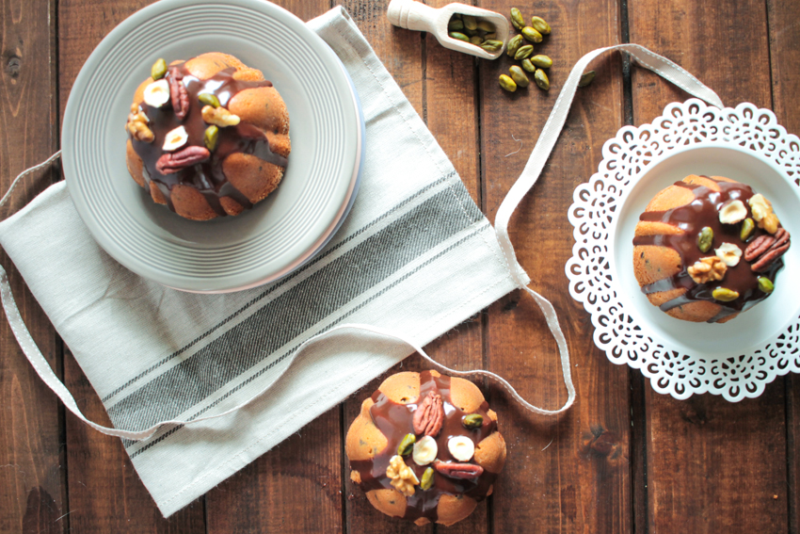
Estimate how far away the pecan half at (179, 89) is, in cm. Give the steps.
Edges: (171, 65), (182, 120)
Real size ≈ 3.3 cm
Apparent size = √((182 − 171)² + (120 − 65)²) = 56 px
Focal length ≈ 1250 px
Depth = focal length × real size ÷ apparent size = 1250 × 3.3 ÷ 56 = 73.7 cm
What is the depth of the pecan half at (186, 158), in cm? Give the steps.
Edges: (155, 168), (209, 151)
Real size ≈ 3.3 cm
Apparent size = √((209 − 155)² + (168 − 151)²) = 57 px
Depth = focal length × real size ÷ apparent size = 1250 × 3.3 ÷ 57 = 72.4 cm
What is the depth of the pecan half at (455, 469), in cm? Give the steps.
Edges: (433, 466), (483, 471)
Real size ≈ 3.0 cm
Apparent size = √((483 − 433)² + (471 − 466)²) = 50 px
Depth = focal length × real size ÷ apparent size = 1250 × 3.0 ÷ 50 = 75.0 cm
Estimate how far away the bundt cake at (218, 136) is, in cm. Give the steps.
Edges: (205, 52), (205, 221)
Real size ≈ 10.1 cm
Apparent size = 221 − 52 = 169 px
Depth = focal length × real size ÷ apparent size = 1250 × 10.1 ÷ 169 = 74.7 cm
